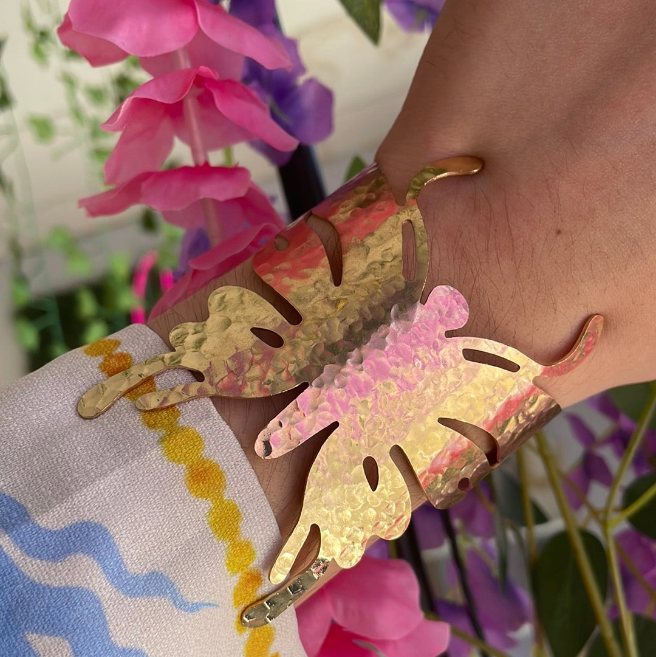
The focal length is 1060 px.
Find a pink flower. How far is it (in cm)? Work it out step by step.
Pixel: (168, 120)
Edge pixels: (105, 129), (264, 106)
Size in the image = √((264 − 105)² + (129 − 106)²) = 161 px
Real size ≈ 3.9 cm
Distance from the camera = focal length × real size / size in the image = 1060 × 3.9 / 161 = 25.7 cm
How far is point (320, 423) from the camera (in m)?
0.217
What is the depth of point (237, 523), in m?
0.213
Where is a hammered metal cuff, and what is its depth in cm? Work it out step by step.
Pixel: (357, 374)
Edge pixels: (286, 228), (436, 504)
Size in the image = √((436 − 286)² + (504 − 228)²) = 314 px
Real size ≈ 6.5 cm
Distance from the camera = focal length × real size / size in the image = 1060 × 6.5 / 314 = 21.9 cm
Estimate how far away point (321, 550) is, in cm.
21.8
